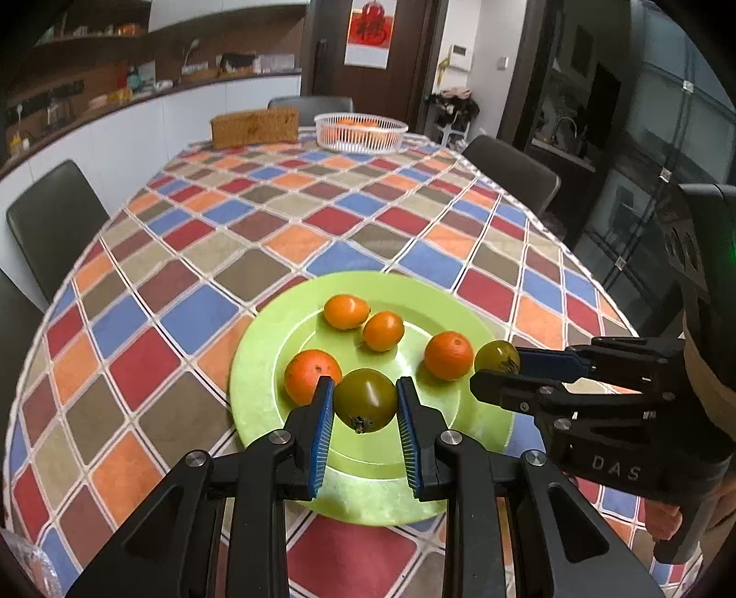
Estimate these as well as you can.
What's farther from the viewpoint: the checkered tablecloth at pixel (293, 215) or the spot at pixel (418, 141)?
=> My answer is the spot at pixel (418, 141).
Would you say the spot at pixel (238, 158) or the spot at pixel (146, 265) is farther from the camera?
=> The more distant is the spot at pixel (238, 158).
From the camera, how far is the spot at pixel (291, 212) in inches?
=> 15.2 inches from the camera.
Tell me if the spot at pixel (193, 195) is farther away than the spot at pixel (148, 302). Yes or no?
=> Yes
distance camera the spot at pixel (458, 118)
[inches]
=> The camera is 62.2 inches from the spot at pixel (458, 118).
